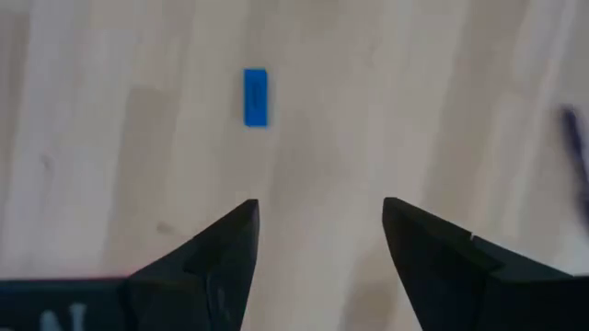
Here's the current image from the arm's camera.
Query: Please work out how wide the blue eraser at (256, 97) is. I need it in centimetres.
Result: 2.2 centimetres
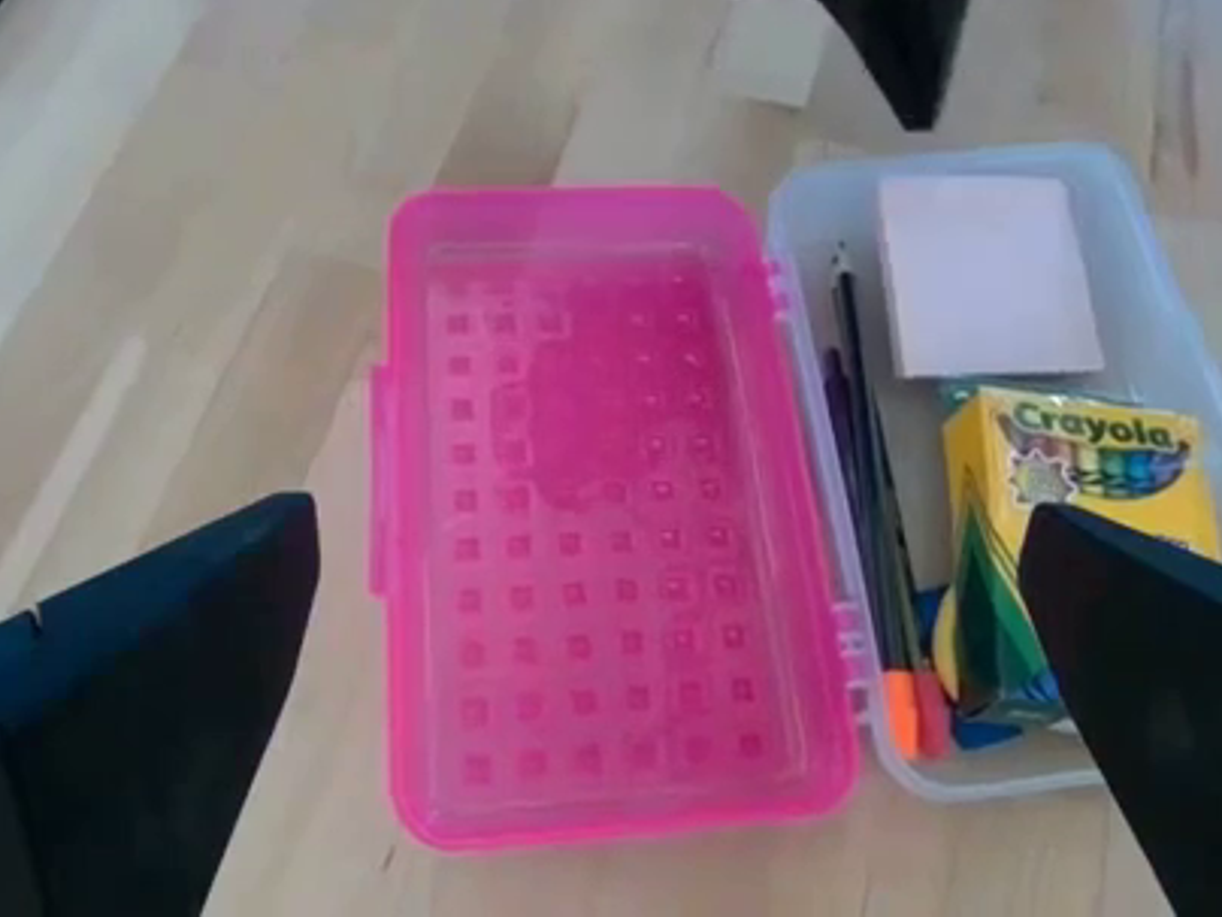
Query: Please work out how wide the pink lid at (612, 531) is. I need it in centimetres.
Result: 14.7 centimetres
